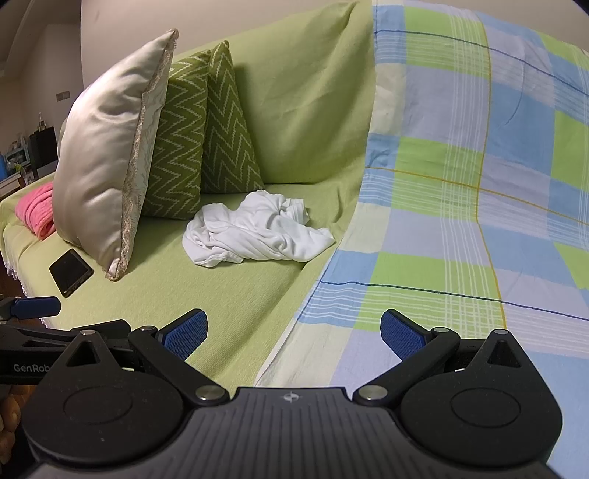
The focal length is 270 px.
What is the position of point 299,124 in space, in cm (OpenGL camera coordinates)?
(2.0, 28.8, -60.2)

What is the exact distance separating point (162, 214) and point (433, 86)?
60.2cm

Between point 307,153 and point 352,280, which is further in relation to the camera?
point 307,153

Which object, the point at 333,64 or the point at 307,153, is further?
the point at 307,153

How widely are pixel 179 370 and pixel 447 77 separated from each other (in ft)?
1.682

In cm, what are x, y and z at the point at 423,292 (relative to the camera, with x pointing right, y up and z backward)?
(14.7, -5.2, -27.5)

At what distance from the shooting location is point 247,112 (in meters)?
0.630

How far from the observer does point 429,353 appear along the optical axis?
7.0 cm

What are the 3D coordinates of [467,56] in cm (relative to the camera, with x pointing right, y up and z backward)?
(30.3, 32.5, -30.7)

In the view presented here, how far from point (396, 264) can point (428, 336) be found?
0.255 meters

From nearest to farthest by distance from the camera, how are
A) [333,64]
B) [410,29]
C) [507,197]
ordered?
[410,29], [507,197], [333,64]

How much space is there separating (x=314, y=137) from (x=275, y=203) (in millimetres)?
228

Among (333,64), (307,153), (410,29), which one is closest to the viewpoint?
(410,29)

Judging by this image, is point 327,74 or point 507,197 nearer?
point 507,197

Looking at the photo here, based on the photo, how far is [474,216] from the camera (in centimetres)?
39.2

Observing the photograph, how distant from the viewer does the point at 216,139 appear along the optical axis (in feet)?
1.981

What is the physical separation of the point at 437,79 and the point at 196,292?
520 millimetres

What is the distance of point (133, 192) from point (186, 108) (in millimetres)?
223

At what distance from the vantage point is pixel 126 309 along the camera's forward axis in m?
0.343

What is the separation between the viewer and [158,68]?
39.2cm

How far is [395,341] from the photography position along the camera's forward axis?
10.6cm

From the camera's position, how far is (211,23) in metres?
0.637

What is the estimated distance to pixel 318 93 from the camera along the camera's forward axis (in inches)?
21.60
